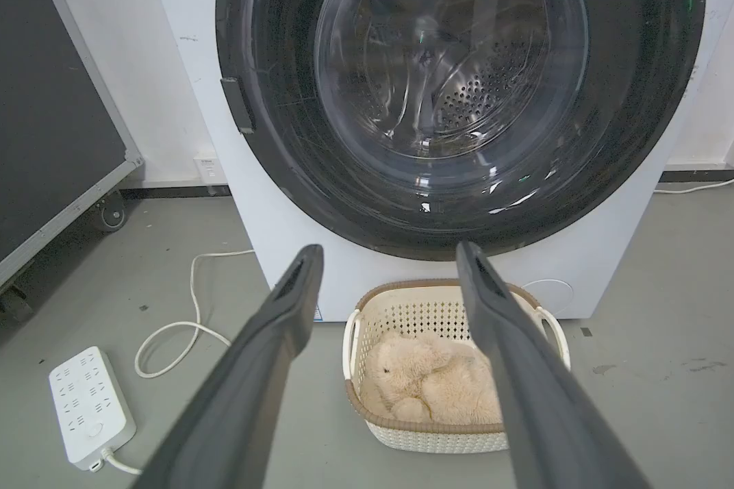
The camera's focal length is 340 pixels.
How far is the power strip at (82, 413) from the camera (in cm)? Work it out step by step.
Actual span ≈ 11.3 cm
Edges: (59, 423), (123, 396)
Span in the image = √((123 - 59)² + (423 - 396)²) = 69 px
Depth = focal length · actual span / span in the image = 340 · 11.3 / 69 = 55.7 cm
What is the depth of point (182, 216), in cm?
109.2
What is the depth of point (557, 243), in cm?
52.5
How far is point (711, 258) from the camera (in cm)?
78.9
